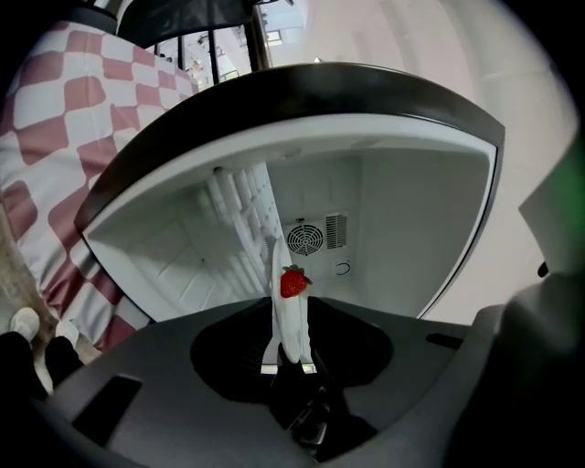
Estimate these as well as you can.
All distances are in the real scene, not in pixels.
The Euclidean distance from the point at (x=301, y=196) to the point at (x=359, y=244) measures eighteen centimetres.
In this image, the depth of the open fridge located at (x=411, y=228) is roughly fourteen centimetres.
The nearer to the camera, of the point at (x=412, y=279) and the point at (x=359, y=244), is the point at (x=412, y=279).
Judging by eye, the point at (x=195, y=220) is twenty-seven centimetres from the camera.
